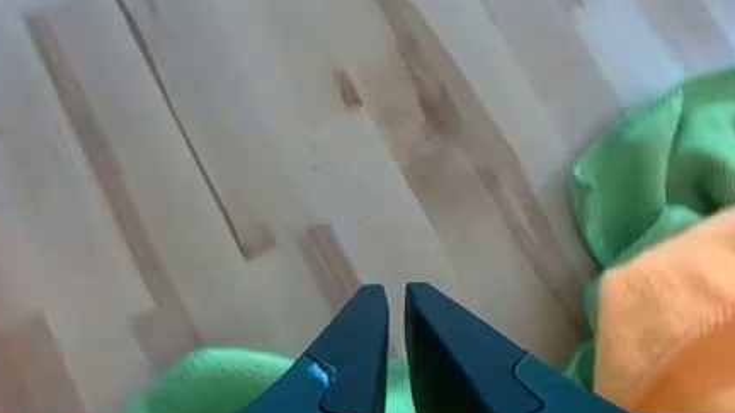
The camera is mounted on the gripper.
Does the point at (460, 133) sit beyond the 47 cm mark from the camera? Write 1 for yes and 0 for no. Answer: 0
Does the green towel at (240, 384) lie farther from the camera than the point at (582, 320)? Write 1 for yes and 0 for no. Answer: 0
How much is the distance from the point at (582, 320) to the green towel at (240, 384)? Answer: 16.9 cm
